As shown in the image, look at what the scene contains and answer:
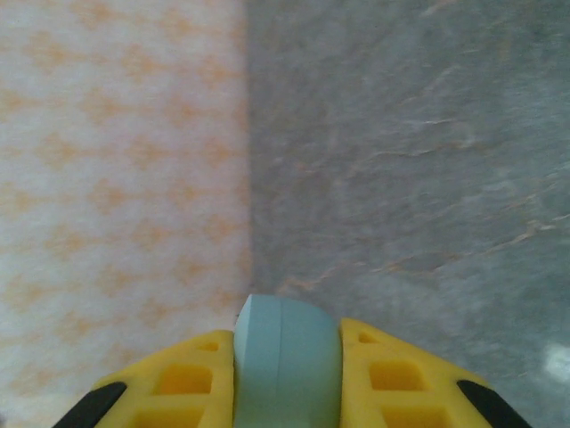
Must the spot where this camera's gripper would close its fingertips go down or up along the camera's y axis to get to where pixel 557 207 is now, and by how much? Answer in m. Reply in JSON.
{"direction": "up", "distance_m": 0.037}

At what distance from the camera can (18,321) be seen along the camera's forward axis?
53.0 centimetres

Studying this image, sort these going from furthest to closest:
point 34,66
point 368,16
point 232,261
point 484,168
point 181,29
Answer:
point 232,261
point 181,29
point 34,66
point 368,16
point 484,168

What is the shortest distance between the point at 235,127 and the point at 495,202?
0.517 m

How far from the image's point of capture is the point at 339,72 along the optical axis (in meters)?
0.348

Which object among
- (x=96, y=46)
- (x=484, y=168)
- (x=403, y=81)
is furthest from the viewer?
(x=96, y=46)

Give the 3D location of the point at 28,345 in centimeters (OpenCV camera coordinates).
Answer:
(-40.7, 21.0, 53.9)

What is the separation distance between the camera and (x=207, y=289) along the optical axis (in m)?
0.670

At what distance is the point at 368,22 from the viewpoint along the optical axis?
1.006 ft

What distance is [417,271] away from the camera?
0.919 feet

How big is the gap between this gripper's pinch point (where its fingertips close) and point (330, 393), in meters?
0.033

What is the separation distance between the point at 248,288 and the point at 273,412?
2.156 ft

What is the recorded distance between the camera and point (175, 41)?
58.9cm

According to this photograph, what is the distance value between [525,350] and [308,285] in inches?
10.07

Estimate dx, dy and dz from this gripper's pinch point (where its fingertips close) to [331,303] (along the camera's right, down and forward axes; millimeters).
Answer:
(48, 69, 300)

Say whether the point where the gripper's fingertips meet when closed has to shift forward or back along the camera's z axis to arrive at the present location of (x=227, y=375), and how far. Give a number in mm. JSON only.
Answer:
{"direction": "back", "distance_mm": 28}

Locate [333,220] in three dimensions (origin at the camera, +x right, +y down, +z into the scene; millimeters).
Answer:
(49, 10, 378)

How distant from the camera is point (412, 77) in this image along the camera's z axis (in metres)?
0.269

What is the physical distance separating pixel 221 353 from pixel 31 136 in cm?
58.7

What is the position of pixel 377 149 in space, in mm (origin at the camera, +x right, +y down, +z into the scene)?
(79, -55, 310)

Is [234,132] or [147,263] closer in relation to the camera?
[147,263]

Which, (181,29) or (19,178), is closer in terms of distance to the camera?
(19,178)

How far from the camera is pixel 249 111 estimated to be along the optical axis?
560 mm

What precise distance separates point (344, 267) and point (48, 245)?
0.464 metres

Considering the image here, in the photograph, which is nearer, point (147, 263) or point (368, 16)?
point (368, 16)

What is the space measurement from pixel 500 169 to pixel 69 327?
0.639 meters

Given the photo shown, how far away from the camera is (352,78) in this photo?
1.090ft
